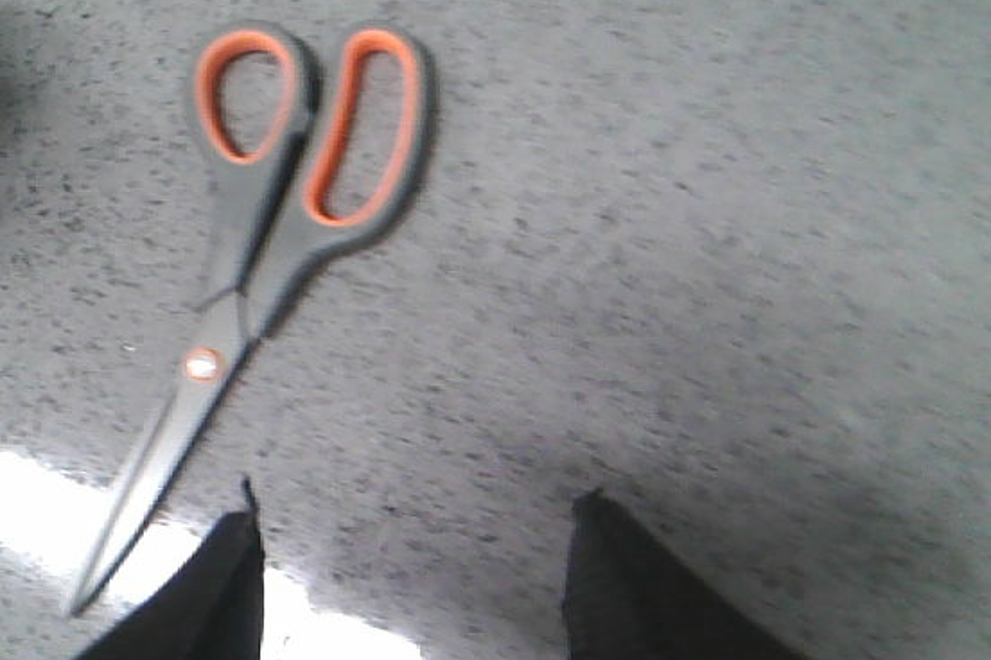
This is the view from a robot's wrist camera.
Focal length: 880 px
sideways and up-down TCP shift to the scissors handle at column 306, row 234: left by 3 cm and up by 1 cm
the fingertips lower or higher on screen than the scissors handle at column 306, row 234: lower
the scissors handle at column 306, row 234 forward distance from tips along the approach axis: 16 cm
